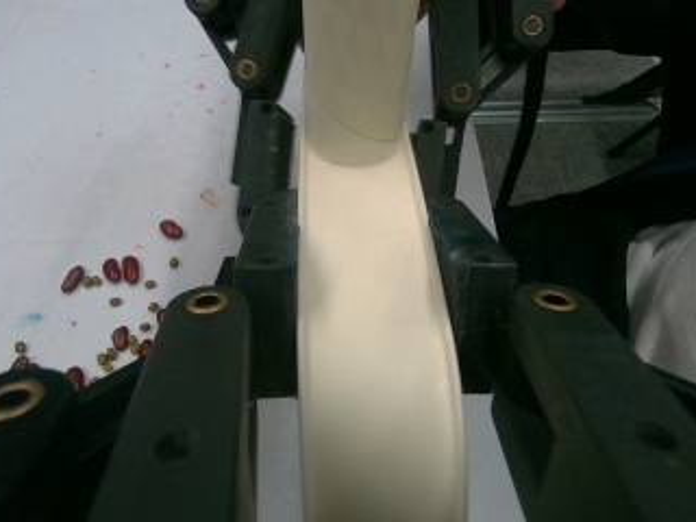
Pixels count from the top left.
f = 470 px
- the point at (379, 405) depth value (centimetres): 7.3
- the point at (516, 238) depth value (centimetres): 34.3
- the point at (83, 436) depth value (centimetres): 6.3
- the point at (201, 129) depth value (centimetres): 29.3
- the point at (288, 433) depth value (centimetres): 18.8
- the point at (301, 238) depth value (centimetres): 9.2
